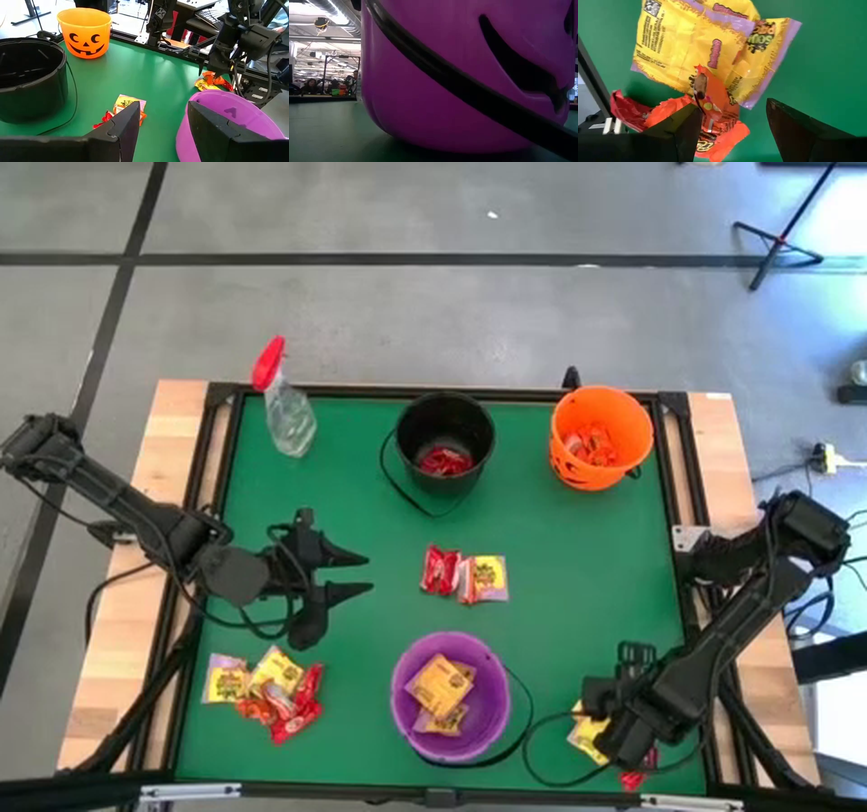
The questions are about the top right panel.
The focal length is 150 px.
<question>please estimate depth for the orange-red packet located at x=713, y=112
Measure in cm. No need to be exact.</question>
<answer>Close to 10 cm.</answer>
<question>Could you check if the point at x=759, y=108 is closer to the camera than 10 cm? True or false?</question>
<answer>false</answer>
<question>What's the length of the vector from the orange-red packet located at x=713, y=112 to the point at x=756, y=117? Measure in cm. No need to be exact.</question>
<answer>Best guess: 6 cm.</answer>
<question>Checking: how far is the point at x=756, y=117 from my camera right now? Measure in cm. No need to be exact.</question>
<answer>Its depth is about 14 cm.</answer>
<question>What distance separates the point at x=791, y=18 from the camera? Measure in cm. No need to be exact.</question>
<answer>It's about 10 cm away.</answer>
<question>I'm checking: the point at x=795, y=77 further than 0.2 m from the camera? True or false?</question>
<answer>false</answer>
